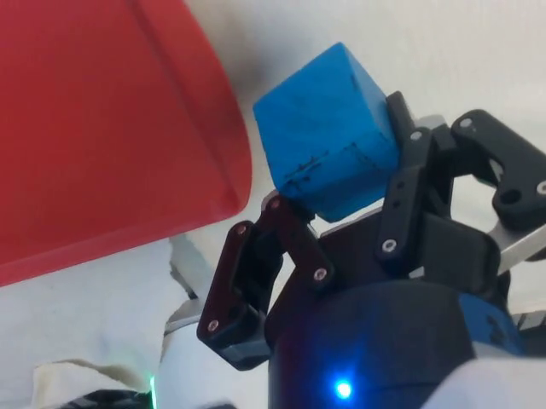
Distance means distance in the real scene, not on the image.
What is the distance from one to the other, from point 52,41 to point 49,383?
46.9 centimetres

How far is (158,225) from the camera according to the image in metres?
0.41

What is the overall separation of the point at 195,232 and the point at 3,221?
0.459ft

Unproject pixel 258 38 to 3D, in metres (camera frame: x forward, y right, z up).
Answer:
(0.299, -0.010, 0.101)

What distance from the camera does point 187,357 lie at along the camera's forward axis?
1.722ft

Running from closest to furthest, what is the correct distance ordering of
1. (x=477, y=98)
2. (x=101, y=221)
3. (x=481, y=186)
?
(x=477, y=98), (x=101, y=221), (x=481, y=186)

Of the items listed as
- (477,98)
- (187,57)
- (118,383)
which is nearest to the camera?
(187,57)

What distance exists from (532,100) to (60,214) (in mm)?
355

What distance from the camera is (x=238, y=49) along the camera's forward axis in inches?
11.92

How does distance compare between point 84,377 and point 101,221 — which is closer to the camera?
point 101,221

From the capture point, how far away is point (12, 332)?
0.52m

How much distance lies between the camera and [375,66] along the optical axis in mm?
329

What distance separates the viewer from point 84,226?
0.40 m

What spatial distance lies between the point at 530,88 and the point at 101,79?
0.29m

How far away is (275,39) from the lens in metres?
0.30

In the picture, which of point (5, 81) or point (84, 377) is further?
point (84, 377)

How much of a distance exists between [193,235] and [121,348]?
202mm

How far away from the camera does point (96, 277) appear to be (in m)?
0.47

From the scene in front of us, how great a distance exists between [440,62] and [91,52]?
0.21 m

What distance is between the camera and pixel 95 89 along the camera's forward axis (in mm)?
304

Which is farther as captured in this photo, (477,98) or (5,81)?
(477,98)

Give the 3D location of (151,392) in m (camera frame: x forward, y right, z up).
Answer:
(0.569, -0.134, -0.195)

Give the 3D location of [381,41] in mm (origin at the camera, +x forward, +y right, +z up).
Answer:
(315, 65, 104)
